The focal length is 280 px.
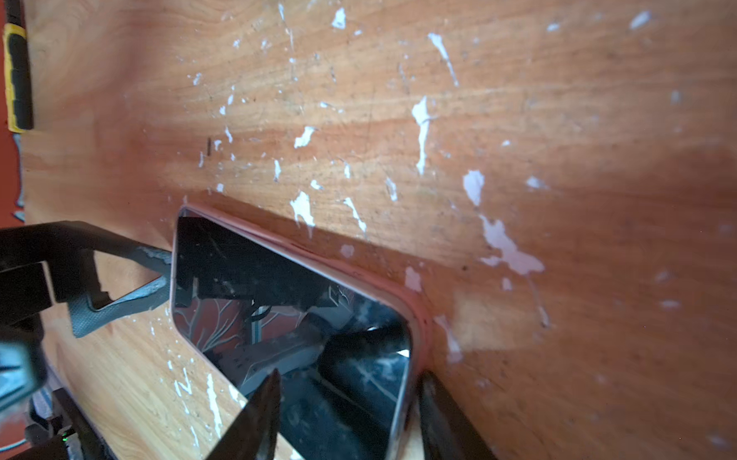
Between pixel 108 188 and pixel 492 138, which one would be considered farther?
pixel 108 188

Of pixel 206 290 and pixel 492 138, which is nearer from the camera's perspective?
pixel 492 138

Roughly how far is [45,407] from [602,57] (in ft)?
2.02

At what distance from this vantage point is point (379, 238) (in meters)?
0.10

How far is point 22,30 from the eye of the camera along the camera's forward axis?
0.34 m

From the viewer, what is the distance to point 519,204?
0.08m

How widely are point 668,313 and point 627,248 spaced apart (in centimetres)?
1.6

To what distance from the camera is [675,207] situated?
0.07 m

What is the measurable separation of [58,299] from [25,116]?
1.220 feet

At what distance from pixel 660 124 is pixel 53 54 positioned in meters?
0.51

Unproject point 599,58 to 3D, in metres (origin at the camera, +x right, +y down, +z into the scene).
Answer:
(0.057, -0.040, 0.073)

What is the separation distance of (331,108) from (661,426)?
130 mm

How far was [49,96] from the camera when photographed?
0.30 meters

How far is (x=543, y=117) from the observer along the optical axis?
79 mm

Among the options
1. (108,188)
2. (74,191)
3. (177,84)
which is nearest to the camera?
(177,84)

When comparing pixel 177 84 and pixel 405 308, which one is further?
pixel 177 84

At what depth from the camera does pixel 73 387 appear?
0.31 metres

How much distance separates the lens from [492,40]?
84mm

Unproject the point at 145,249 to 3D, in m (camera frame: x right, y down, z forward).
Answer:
(-0.136, 0.011, 0.161)

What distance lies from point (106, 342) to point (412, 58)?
0.34 metres

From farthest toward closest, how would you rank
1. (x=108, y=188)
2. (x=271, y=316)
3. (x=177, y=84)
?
(x=108, y=188) > (x=177, y=84) > (x=271, y=316)

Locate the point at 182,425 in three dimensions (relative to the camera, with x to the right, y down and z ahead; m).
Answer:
(-0.128, 0.125, 0.185)

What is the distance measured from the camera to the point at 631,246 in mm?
72
